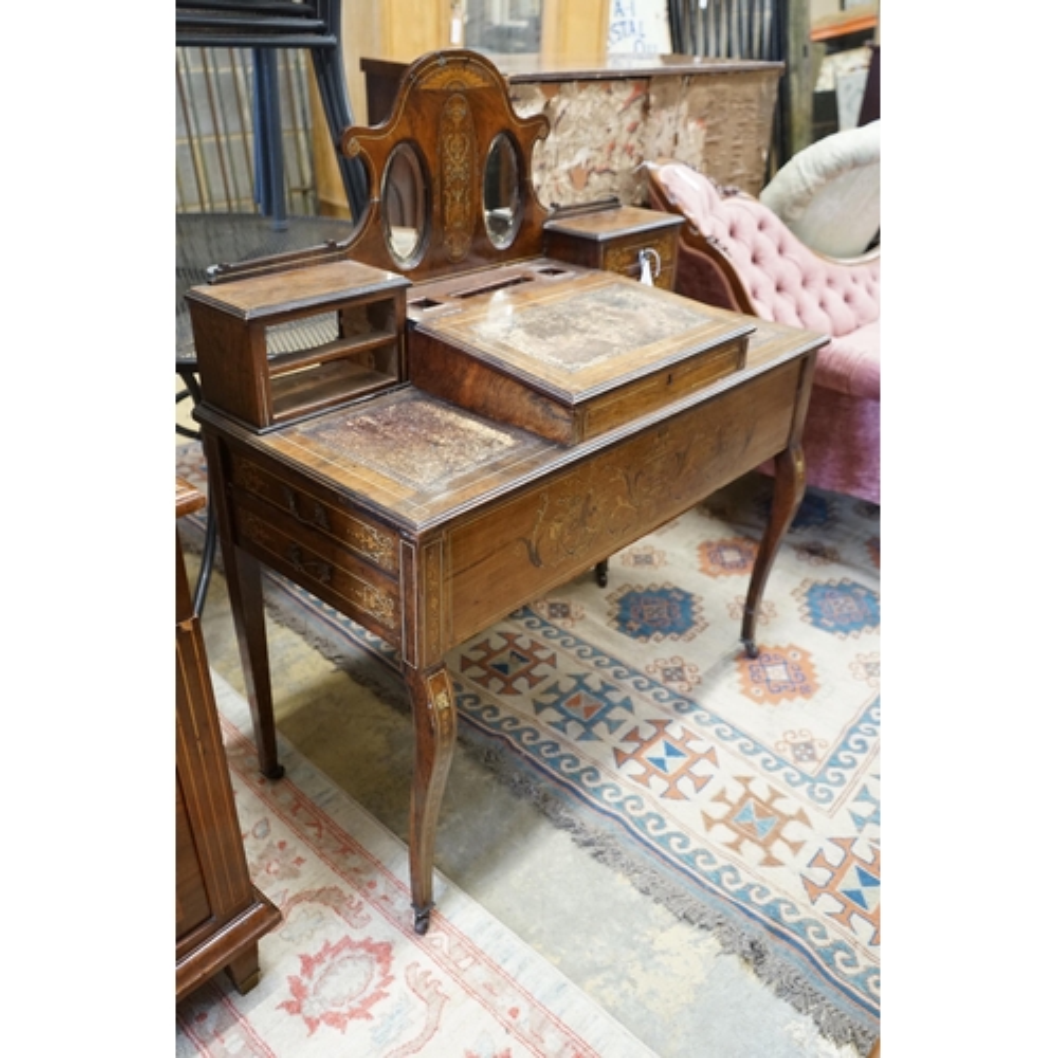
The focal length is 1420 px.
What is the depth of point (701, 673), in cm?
326.4
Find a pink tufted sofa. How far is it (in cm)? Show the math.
Location: (792, 297)
Endpoints: (673, 161), (877, 500)
Size in the image = √((877 − 673)² + (500 − 161)²) = 396 px
Real size ≈ 103.3 cm
Distance from the camera = focal length × real size ÷ size in the image = 1420 × 103.3 ÷ 396 = 370.4 cm
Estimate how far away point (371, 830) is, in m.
2.785
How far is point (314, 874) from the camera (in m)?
2.691
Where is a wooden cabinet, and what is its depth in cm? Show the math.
Location: (206, 817)
Endpoints: (176, 483), (240, 991)
Size in the image = √((240 − 176)² + (991 − 483)²) = 512 px
Real size ≈ 84.8 cm
Distance from the camera = focal length × real size ÷ size in the image = 1420 × 84.8 ÷ 512 = 235.2 cm
